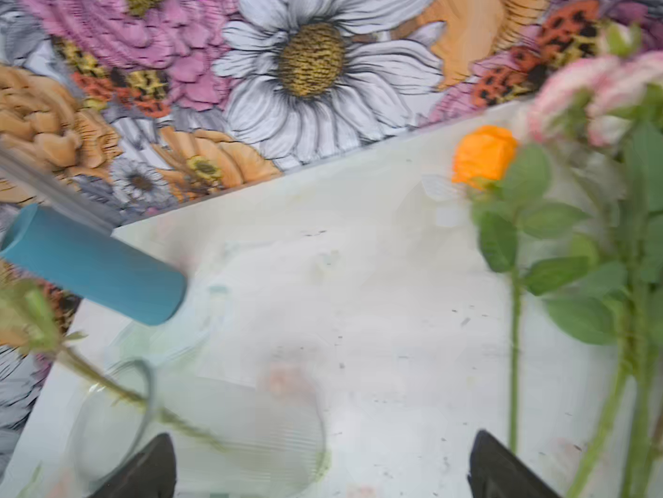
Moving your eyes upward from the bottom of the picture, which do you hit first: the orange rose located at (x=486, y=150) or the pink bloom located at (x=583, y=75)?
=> The orange rose.
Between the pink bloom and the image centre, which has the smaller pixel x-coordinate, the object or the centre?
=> The centre.
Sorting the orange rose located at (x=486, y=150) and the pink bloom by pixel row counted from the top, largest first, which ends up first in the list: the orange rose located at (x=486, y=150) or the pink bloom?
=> The orange rose.
